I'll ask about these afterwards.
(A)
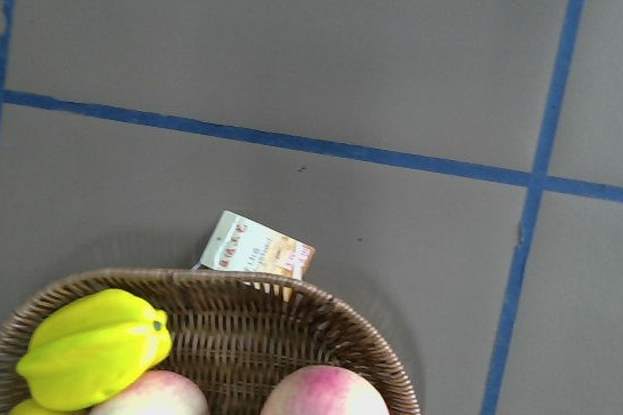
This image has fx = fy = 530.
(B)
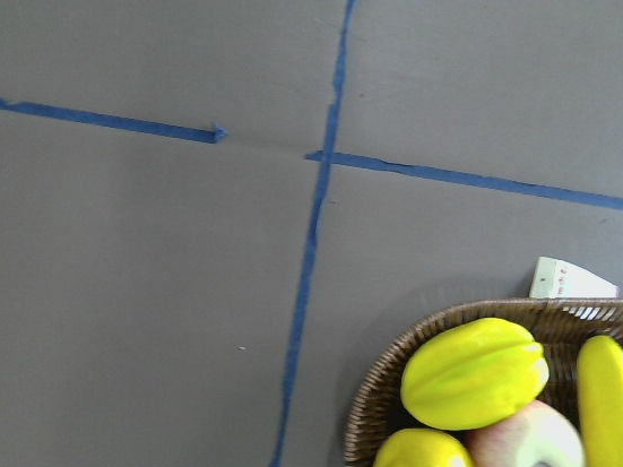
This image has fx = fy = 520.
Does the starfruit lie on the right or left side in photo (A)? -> Left
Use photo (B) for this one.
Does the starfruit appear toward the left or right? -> Right
